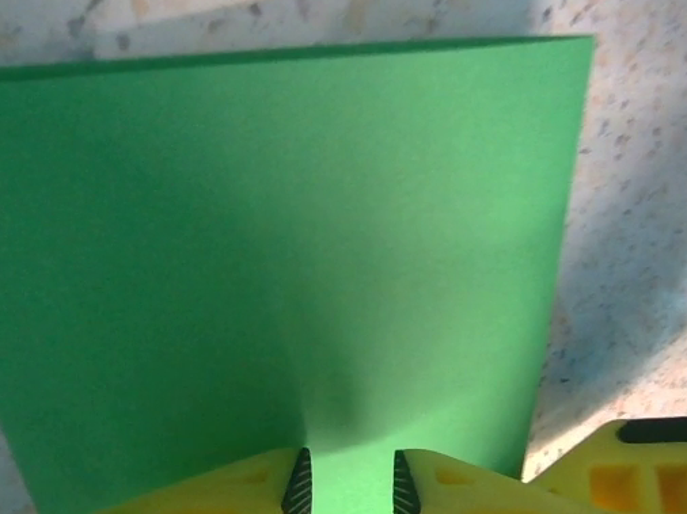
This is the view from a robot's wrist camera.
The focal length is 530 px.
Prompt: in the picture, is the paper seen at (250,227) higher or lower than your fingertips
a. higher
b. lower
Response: a

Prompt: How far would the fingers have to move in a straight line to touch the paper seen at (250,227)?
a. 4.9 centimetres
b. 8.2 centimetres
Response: a

